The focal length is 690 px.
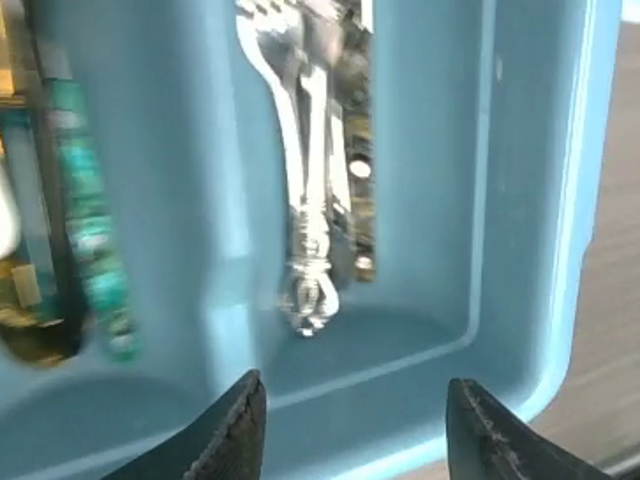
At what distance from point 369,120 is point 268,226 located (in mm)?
62

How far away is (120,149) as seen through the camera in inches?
9.78

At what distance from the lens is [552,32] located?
9.18 inches

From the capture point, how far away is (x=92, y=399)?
284 millimetres

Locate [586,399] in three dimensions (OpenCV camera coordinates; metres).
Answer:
(0.182, 0.109, 0.454)

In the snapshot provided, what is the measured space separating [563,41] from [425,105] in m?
0.069

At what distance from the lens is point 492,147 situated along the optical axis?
27.2cm

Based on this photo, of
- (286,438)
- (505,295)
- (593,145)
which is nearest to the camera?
(593,145)

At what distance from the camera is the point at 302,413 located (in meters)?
0.278

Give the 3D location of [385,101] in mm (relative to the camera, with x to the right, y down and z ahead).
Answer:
(28, -57, 294)

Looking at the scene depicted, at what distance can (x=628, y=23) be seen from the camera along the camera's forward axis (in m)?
0.352

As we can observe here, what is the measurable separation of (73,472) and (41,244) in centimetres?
8.3

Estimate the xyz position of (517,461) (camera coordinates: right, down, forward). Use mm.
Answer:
(27, 30, 91)

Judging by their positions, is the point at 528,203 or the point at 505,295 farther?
the point at 505,295

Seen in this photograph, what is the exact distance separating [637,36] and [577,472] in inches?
13.06

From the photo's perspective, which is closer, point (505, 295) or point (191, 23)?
point (191, 23)

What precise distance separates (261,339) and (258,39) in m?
0.126

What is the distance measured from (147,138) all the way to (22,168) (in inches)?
1.73

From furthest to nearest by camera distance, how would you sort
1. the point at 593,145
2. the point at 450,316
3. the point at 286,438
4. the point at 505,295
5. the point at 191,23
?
1. the point at 450,316
2. the point at 505,295
3. the point at 286,438
4. the point at 593,145
5. the point at 191,23

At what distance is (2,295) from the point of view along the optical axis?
262 mm

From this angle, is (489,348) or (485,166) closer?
(485,166)

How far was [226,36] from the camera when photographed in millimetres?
203

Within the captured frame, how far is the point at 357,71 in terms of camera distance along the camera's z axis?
0.284 m
